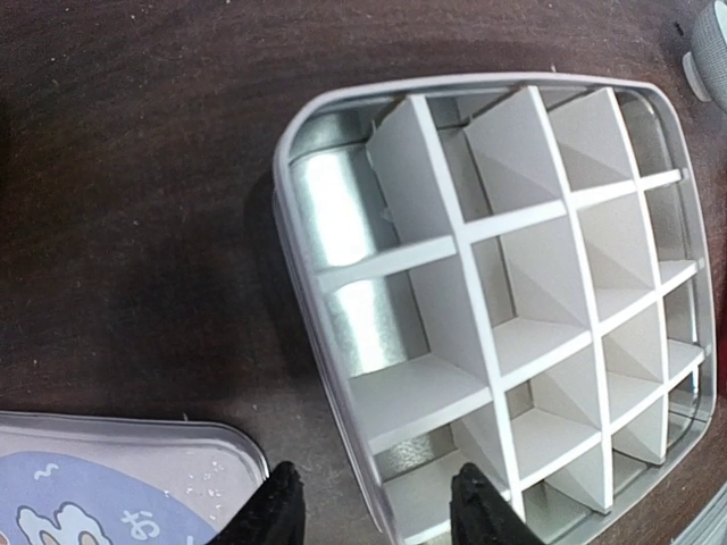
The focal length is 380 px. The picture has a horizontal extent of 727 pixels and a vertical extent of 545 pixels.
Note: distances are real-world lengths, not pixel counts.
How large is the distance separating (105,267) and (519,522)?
15.5 centimetres

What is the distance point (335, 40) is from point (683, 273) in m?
0.190

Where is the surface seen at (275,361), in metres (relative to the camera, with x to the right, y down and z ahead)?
(-0.037, 0.029, 0.141)

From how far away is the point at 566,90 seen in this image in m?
0.124

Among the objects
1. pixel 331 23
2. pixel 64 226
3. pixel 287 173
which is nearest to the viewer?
pixel 287 173

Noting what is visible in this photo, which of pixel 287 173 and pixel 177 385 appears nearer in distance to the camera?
pixel 287 173

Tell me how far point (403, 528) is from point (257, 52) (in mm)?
189

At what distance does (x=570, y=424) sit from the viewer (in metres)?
0.136

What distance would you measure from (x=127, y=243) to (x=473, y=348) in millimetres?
129

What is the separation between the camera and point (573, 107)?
13.7 centimetres

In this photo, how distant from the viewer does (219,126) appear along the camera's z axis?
0.133 m

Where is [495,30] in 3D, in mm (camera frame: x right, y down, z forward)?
(65, -136, 167)

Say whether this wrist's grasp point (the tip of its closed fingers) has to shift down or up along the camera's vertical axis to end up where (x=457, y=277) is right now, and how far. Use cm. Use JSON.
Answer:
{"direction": "up", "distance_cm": 5.5}

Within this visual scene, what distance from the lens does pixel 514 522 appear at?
6.2 centimetres

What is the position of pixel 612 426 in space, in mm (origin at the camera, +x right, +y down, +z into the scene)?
(94, 56, 124)

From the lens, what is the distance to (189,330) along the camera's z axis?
132 millimetres

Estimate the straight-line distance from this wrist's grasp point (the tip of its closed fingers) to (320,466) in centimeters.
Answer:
6.2

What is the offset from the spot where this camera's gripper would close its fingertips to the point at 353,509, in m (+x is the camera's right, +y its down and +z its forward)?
(-0.010, 0.047, 0.057)

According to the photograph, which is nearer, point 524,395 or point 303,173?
point 303,173

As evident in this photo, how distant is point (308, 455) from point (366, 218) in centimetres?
9.8

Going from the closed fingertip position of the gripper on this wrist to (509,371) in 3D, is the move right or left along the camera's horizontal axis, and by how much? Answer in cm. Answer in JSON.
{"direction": "right", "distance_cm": 4.1}

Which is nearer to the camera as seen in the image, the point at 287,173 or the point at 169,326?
the point at 287,173

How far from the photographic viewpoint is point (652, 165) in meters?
0.146

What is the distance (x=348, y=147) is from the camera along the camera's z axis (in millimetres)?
141

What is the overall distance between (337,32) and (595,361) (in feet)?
0.562

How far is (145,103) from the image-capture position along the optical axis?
0.124 m

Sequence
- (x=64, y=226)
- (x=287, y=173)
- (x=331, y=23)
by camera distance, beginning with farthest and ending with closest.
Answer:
(x=331, y=23)
(x=64, y=226)
(x=287, y=173)
